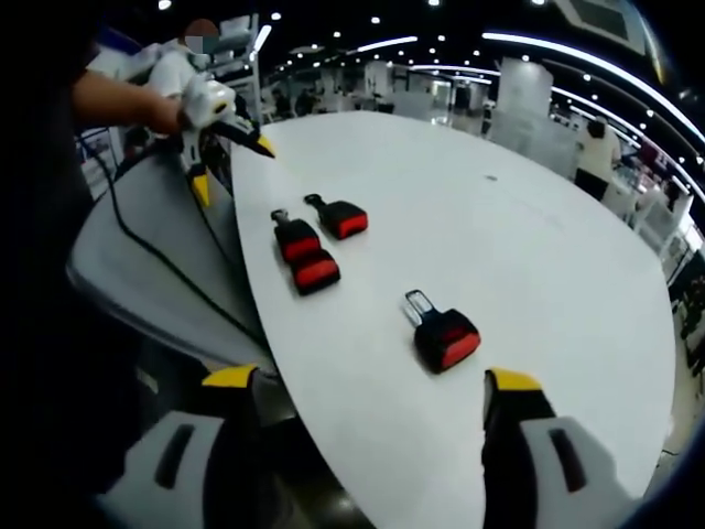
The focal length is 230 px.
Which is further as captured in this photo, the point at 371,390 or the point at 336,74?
the point at 336,74

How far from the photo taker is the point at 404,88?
359.9cm

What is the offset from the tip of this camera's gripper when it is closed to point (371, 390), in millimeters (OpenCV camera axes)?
(6, 40, 54)

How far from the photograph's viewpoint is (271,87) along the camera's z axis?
129.81 inches

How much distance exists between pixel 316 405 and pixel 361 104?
5063mm

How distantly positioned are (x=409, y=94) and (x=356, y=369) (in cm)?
252.6

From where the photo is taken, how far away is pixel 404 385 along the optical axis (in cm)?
18.2

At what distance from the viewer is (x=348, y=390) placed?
0.588 feet

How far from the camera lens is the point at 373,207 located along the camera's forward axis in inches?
15.44

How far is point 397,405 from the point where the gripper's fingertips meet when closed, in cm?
7.2

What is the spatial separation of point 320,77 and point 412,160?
4586mm

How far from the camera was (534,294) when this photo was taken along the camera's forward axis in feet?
0.804

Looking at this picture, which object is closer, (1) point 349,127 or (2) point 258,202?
(2) point 258,202

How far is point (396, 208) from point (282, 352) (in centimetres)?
29.3

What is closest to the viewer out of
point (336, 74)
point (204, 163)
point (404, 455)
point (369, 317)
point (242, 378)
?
point (242, 378)

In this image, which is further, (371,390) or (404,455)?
(371,390)

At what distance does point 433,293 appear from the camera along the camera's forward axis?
25.4 cm

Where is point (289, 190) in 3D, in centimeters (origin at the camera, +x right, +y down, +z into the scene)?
(-15.0, -16.9, 45.8)

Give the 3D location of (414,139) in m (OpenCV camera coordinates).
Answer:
(0.220, -0.523, 0.812)

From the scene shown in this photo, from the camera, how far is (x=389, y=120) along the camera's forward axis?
1176mm

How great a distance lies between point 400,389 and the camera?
17.9 centimetres

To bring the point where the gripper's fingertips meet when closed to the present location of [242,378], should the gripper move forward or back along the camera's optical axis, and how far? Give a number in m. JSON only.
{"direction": "back", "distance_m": 0.054}

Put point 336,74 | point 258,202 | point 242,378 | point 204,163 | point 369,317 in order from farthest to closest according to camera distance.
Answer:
1. point 336,74
2. point 258,202
3. point 204,163
4. point 369,317
5. point 242,378

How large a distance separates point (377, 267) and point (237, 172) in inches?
22.84

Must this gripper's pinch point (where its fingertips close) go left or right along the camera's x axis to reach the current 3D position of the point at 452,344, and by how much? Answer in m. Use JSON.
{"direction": "right", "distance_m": 0.074}

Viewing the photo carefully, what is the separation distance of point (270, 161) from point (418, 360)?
69.6 centimetres

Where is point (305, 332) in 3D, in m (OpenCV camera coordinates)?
(-0.054, 0.062, 0.221)
